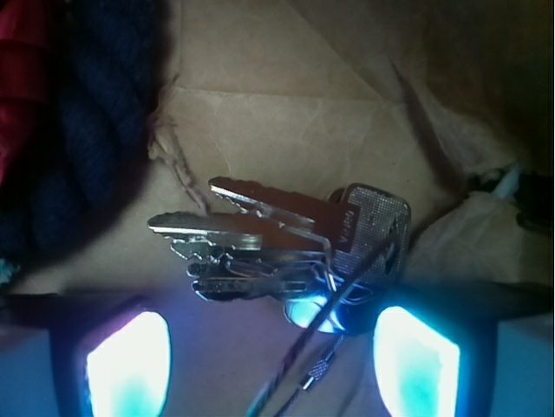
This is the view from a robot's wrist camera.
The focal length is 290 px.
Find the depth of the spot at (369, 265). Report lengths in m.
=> About 0.069m.
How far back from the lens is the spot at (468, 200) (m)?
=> About 0.065m.
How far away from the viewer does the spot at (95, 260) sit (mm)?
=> About 66mm.
